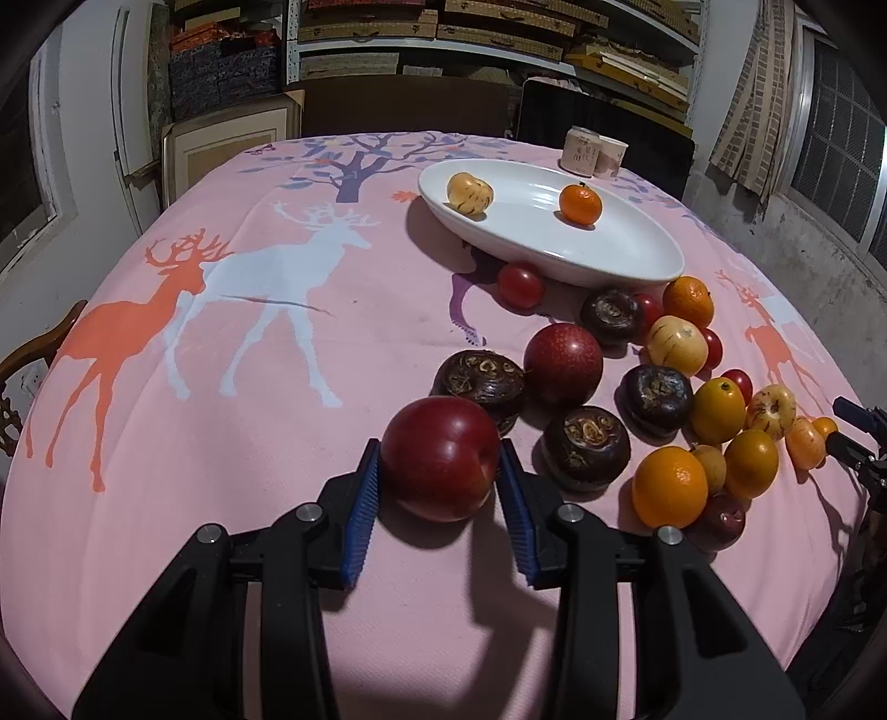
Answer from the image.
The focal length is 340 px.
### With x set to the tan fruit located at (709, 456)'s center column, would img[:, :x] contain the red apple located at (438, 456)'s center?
yes

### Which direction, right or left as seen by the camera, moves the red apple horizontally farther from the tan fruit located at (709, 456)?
left

